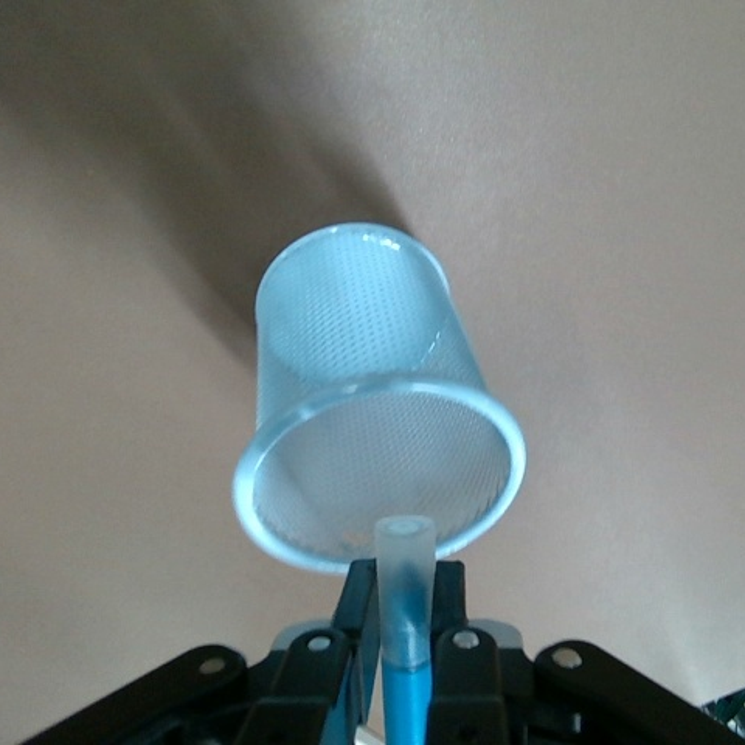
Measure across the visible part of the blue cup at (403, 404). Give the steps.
True span ≈ 7.4 cm
Edges: (258, 386), (512, 418)
Span in pixels = √((512 - 258)² + (418 - 386)²) = 256 px
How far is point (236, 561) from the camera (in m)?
0.334
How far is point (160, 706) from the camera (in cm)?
9.7
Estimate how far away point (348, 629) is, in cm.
12.5
